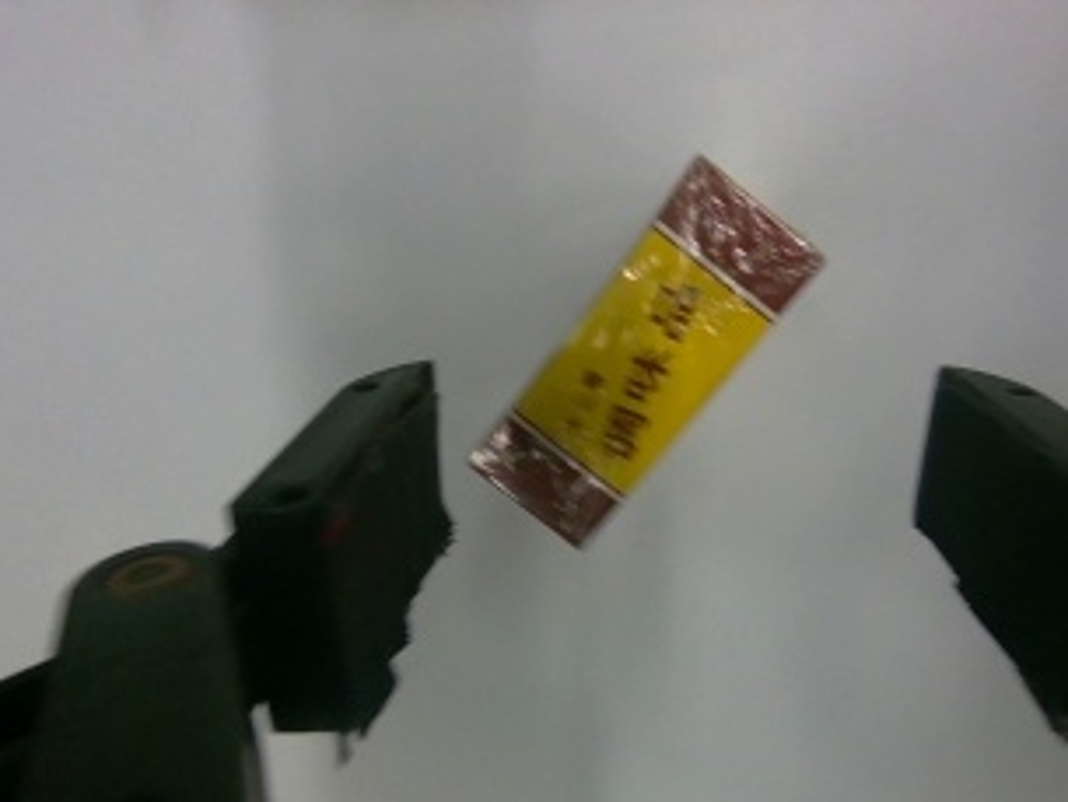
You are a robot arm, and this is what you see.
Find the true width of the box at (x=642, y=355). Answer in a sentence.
The breadth of the box at (x=642, y=355) is about 2.2 centimetres.
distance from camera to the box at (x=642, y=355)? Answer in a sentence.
In this image, the depth of the box at (x=642, y=355) is roughly 11.4 centimetres.
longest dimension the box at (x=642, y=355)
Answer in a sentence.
The estimated length of the box at (x=642, y=355) is 5.8 centimetres.
